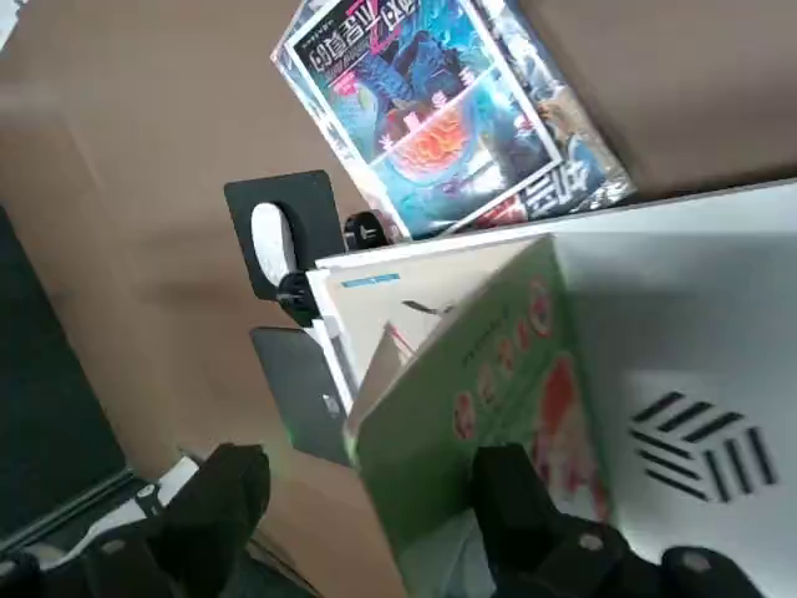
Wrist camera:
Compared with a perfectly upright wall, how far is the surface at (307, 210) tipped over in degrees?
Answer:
approximately 89 deg
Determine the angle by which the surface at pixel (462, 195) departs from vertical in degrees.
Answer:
approximately 74 deg
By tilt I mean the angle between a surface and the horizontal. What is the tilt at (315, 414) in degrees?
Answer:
approximately 1 deg
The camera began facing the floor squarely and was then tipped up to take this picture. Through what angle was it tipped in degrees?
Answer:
approximately 46 deg
